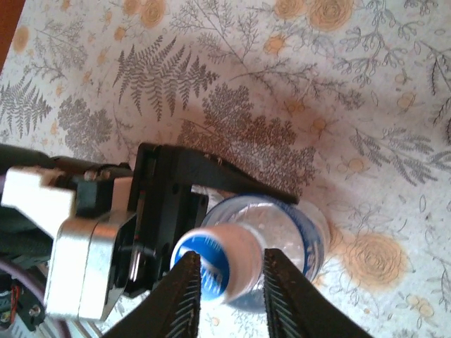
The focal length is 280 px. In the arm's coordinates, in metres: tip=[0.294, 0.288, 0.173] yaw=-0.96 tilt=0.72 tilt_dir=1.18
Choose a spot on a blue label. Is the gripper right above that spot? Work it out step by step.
Blue label: at (215, 267)
Where the gripper would land: (237, 260)
Error right in the image ≈ -0.008 m
Error up in the image ≈ -0.003 m
Image right, in the arm's axes = (cos(yaw), sin(yaw)) = (cos(-0.96), sin(-0.96)) = (0.574, -0.819)
Image up, in the arm's axes = (-sin(yaw), cos(yaw)) = (0.819, 0.574)
Move = error right * image right + error up * image up = -0.008 * (0.574, -0.819) + (-0.003) * (0.819, 0.574) = (-0.007, 0.005) m
New position = tip + move = (0.294, 0.288) + (-0.007, 0.005) = (0.287, 0.293) m
Length of the move = sqrt((-0.007)^2 + 0.005^2) = 0.009 m
Lined up (within 0.02 m)? 0.009 < 0.02, so yes
